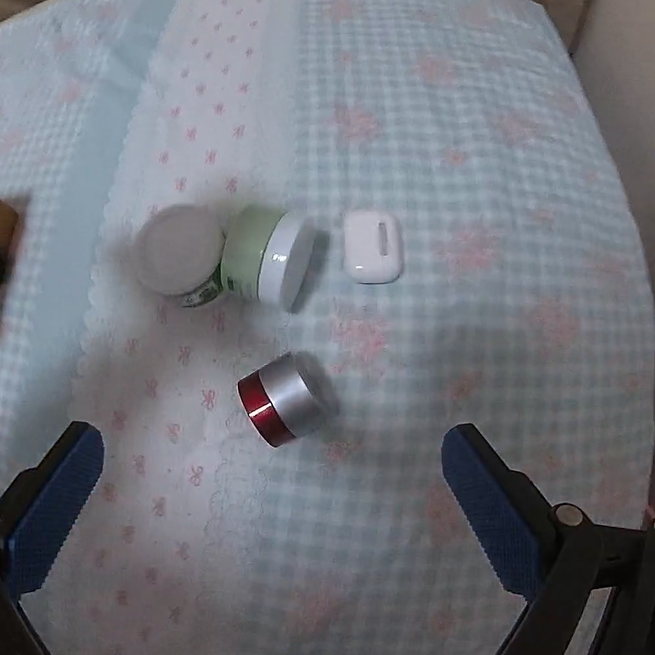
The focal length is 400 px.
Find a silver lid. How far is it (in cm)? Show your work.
Location: (282, 400)
Endpoints: (281, 356), (316, 427)
Size in pixels = √((316 − 281)² + (427 − 356)²) = 79 px
Physical size ≈ 5.0 cm
Distance from the camera = focal length × physical size ÷ size in pixels = 400 × 5.0 ÷ 79 = 25.3 cm
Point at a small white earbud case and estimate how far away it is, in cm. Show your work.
Location: (372, 247)
Endpoints: (343, 247), (402, 247)
Size in pixels = 402 − 343 = 59 px
Physical size ≈ 4.4 cm
Distance from the camera = focal length × physical size ÷ size in pixels = 400 × 4.4 ÷ 59 = 29.8 cm
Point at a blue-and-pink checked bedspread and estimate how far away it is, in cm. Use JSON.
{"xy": [465, 140], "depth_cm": 31.3}
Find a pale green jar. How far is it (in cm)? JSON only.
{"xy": [264, 257], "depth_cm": 24.9}
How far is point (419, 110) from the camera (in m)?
0.328
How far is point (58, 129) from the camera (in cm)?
39.8
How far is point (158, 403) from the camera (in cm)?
29.4
